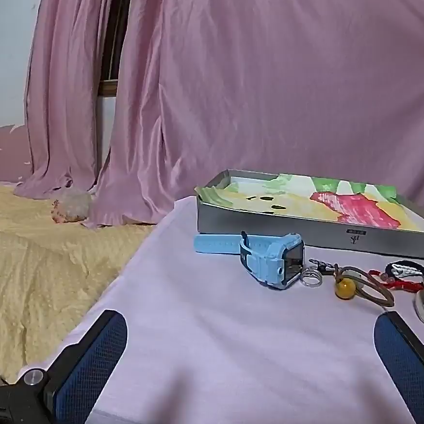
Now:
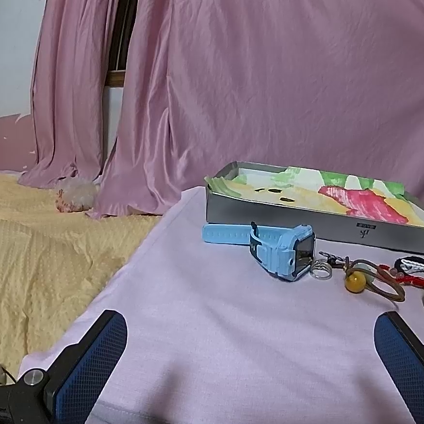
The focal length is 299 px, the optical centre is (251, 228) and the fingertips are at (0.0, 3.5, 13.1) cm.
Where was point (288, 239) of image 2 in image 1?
[277, 248]
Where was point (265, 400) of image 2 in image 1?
[255, 407]
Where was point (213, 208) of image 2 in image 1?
[204, 218]
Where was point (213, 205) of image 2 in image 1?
[204, 216]
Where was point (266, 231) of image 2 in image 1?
[256, 240]
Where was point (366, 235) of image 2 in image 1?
[357, 241]
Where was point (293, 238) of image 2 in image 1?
[282, 247]
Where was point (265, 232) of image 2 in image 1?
[255, 241]
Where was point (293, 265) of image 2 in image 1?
[283, 274]
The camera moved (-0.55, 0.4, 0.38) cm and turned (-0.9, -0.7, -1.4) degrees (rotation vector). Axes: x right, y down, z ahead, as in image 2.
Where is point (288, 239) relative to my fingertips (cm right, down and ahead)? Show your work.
Match in image 1: (277, 248)
Lens distortion: small
Corrected for the turn = (277, 248) rotated by (0.9, 0.7, 1.4) degrees = (280, 244)
Parallax in x = 280 - 288 = -8 px, too small to triangulate
Depth ≈ 23.9 cm
Right of the camera = (x - centre x) × depth / focal length = (288 - 251) × 23.9 / 299 = 3.0 cm
Down from the camera = (y - centre y) × depth / focal length = (239 - 228) × 23.9 / 299 = 0.9 cm
From the fingertips = (right, down, depth) - fingertips = (3.0, 0.9, 23.9) - (0.0, 3.5, 13.1) = (3.0, -2.6, 10.8) cm
Between the fingers? no
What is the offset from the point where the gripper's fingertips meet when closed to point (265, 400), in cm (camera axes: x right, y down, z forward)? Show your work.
Match in image 1: (255, 407)
Lens distortion: too large to triangulate
Depth ≈ 13.6 cm
Right of the camera ≈ 0.7 cm
Down from the camera ≈ 8.8 cm
From the fingertips = (right, down, depth) - fingertips = (0.7, 8.8, 13.6) - (0.0, 3.5, 13.1) = (0.7, 5.3, 0.5) cm
Between the fingers? no
